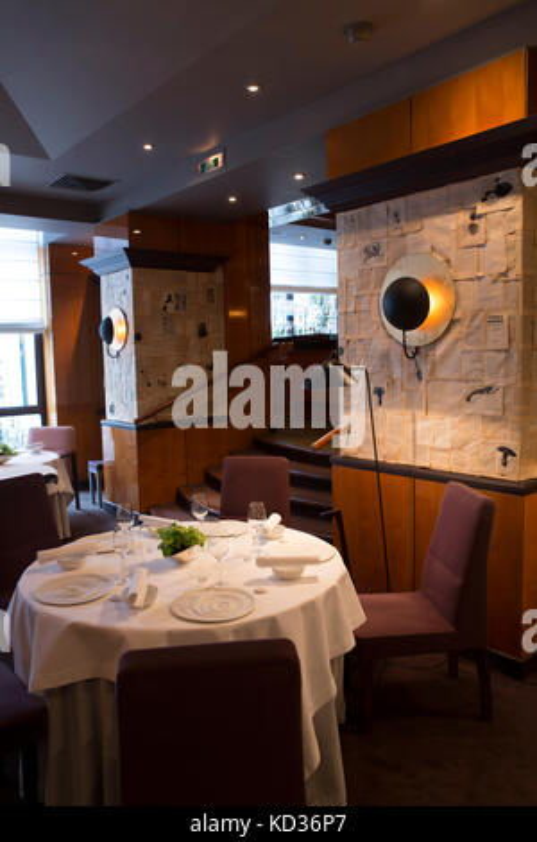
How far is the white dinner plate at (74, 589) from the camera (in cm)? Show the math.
Opposite edges: (34, 593), (114, 586)
True span ~ 30.4 cm
Apparent span = sqrt((114 - 34)**2 + (593 - 586)**2) = 80 px
Focal length ~ 640 px
Distance = focal length * true span / apparent span = 640 * 30.4 / 80 = 243.2 cm
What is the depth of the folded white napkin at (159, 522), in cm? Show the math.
Opposite edges: (140, 516), (179, 521)
True span ~ 19.7 cm
Apparent span = sqrt((179 - 140)**2 + (521 - 516)**2) = 39 px
Distance = focal length * true span / apparent span = 640 * 19.7 / 39 = 323.3 cm
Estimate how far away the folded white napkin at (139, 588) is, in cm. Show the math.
Opposite edges: (143, 567), (134, 608)
True span ~ 15.0 cm
Apparent span = sqrt((143 - 134)**2 + (608 - 567)**2) = 42 px
Distance = focal length * true span / apparent span = 640 * 15.0 / 42 = 228.6 cm
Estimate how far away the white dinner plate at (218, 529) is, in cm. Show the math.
Opposite edges: (196, 527), (247, 525)
True span ~ 24.5 cm
Apparent span = sqrt((247 - 196)**2 + (527 - 525)**2) = 51 px
Distance = focal length * true span / apparent span = 640 * 24.5 / 51 = 307.5 cm
